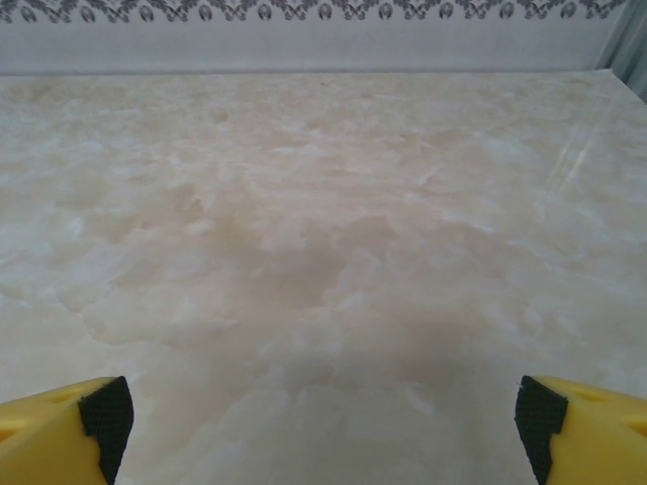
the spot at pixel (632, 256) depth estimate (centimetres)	22.7
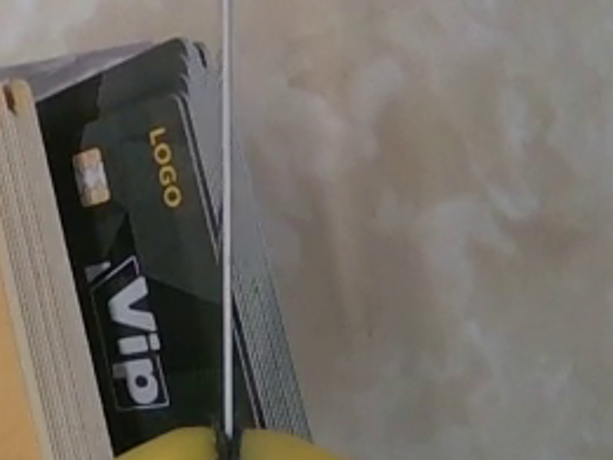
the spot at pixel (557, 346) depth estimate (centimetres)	31.4
